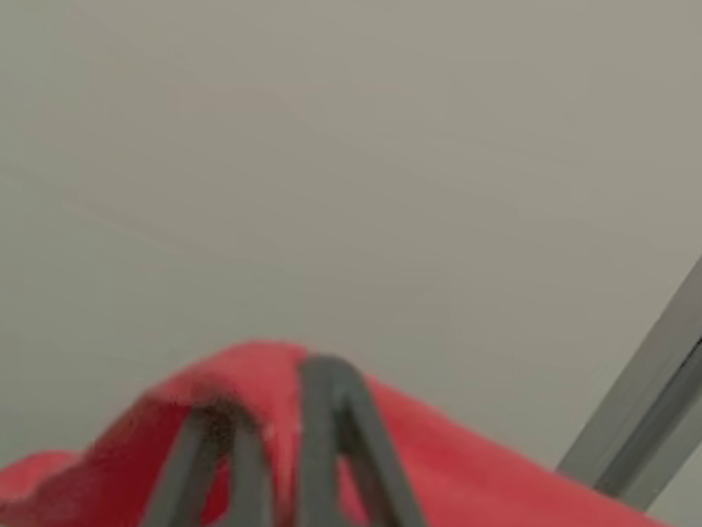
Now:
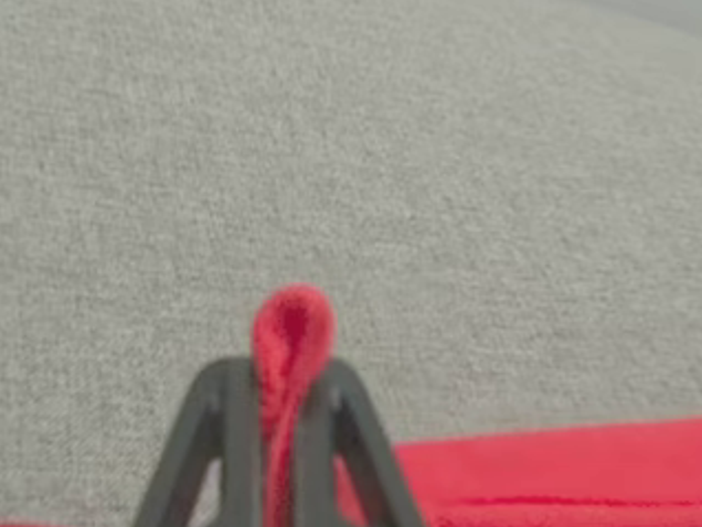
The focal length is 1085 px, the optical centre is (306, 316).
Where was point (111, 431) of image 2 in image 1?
out of view
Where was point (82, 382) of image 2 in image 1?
out of view
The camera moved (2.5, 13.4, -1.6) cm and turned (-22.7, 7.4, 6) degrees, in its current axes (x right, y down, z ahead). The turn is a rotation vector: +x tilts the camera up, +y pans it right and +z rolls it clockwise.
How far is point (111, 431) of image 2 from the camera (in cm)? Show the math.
In image 1: out of view, so can't triangulate
Estimated depth ≈ 19.2 cm
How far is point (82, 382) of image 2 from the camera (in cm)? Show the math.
In image 1: out of view, so can't triangulate
Estimated depth ≈ 19.7 cm
